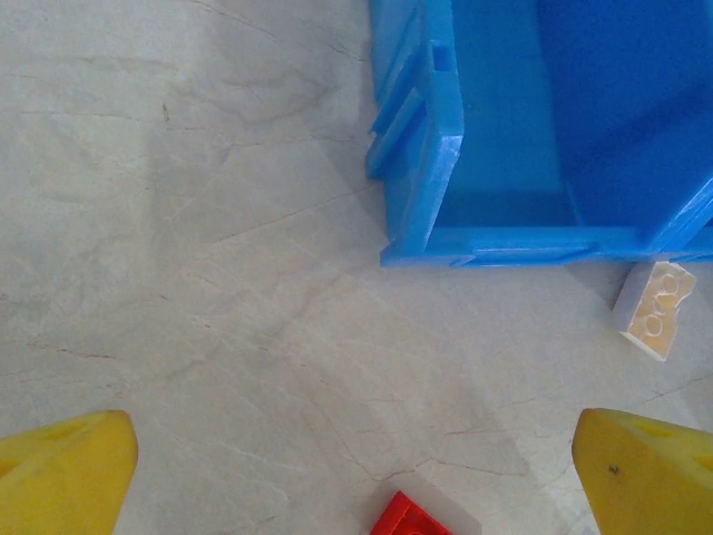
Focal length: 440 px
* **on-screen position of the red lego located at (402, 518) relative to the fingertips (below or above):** below
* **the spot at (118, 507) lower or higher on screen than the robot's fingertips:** lower
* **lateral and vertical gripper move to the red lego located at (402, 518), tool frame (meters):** 0.03 right, then 0.14 down
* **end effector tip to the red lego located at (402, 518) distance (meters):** 0.17
